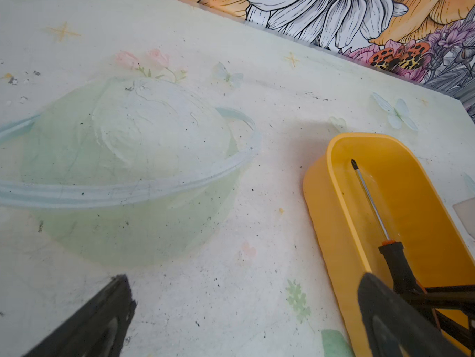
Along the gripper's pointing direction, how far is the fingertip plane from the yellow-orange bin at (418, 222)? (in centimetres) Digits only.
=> 17.1
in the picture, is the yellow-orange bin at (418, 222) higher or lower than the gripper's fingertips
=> higher
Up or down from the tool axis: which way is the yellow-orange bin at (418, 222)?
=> down
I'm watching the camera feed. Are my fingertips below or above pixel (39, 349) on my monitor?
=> above
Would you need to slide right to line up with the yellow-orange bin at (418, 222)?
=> yes
